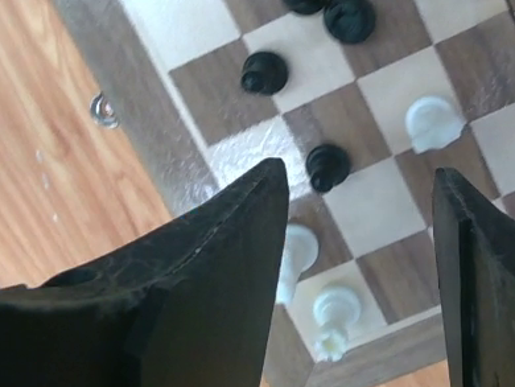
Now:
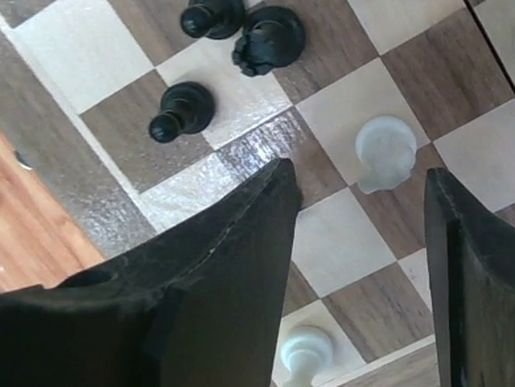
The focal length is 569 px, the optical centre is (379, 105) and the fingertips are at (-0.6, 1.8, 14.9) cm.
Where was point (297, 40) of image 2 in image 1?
[367, 24]
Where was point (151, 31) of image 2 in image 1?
[243, 4]
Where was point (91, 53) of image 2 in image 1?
[189, 18]
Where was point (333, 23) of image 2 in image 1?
[398, 12]
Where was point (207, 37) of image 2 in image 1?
[294, 13]
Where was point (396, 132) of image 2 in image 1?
[441, 110]
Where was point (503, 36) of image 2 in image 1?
out of view
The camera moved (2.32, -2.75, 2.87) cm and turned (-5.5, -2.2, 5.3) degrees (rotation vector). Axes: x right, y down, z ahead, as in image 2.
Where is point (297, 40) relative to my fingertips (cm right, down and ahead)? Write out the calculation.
Same point in image 1: (367, 24)
Lens distortion: small
Corrected for the turn = (367, 24) rotated by (5.5, 2.2, -5.3) degrees = (379, -32)
Disparity in x = 379 - 297 = 82 px
Pixels from centre = 379 - 379 = 0 px
Depth = (focal length * move right - pixels from centre * move ahead) / disparity = (569 * 2.32 - 0 * 2.87) / 82 = (1320.08 - 0) / 82 = 1320.08 / 82 = 16.1 cm
Right of the camera = (x - centre x) * depth / focal length = (297 - 379) * 16.1 / 569 = -2.3 cm
Down from the camera = (y - centre y) * depth / focal length = (40 - 105) * 16.1 / 569 = -1.8 cm
Offset = (right, down, depth) - fingertips = (-2.3, -1.8, 16.1) - (-0.6, 1.8, 14.9) = (-1.7, -3.6, 1.2) cm
Between the fingers? no
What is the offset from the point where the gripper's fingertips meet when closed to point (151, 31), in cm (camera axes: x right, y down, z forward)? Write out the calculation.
Same point in image 1: (243, 4)
Lens distortion: small
Corrected for the turn = (243, 4) rotated by (5.5, 2.2, -5.3) degrees = (252, -40)
Disparity in x = 252 - 151 = 101 px
Pixels from centre = 252 - 379 = -127 px
Depth = (focal length * move right - pixels from centre * move ahead) / disparity = (569 * 2.32 - (-127) * 2.87) / 101 = (1320.08 - (-364.49)) / 101 = 1684.57 / 101 = 16.7 cm
Right of the camera = (x - centre x) * depth / focal length = (151 - 379) * 16.7 / 569 = -6.7 cm
Down from the camera = (y - centre y) * depth / focal length = (31 - 105) * 16.7 / 569 = -2.2 cm
Offset = (right, down, depth) - fingertips = (-6.7, -2.2, 16.7) - (-0.6, 1.8, 14.9) = (-6.1, -4.0, 1.8) cm
Between the fingers? no
